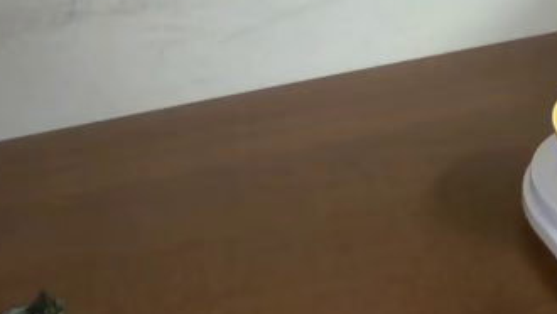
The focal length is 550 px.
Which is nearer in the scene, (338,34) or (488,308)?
(488,308)

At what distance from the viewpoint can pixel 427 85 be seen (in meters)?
0.564

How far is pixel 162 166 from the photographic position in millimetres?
522

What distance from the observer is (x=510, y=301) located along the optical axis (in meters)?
0.307

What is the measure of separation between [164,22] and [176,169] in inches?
6.80

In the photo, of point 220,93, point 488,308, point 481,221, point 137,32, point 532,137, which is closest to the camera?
point 488,308

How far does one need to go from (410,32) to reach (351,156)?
8.41 inches

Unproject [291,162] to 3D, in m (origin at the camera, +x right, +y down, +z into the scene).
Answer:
(0.012, 0.005, 0.482)

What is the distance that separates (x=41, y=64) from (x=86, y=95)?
54 mm

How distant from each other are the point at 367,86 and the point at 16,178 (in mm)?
365

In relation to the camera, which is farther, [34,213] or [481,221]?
[34,213]

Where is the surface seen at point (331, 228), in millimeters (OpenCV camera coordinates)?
(39, 52, 396)

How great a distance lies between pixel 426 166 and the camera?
0.440 meters

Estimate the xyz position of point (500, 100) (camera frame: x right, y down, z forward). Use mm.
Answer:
(213, -54, 507)

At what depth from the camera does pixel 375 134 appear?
498 millimetres

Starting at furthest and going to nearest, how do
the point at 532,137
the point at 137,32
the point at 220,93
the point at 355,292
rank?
the point at 220,93 > the point at 137,32 > the point at 532,137 > the point at 355,292

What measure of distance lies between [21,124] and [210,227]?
1.055ft

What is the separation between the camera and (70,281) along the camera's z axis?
1.326 ft

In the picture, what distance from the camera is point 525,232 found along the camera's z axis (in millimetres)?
352

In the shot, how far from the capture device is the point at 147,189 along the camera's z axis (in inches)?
19.33

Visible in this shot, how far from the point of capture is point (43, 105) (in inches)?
24.47

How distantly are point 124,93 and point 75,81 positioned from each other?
0.052m
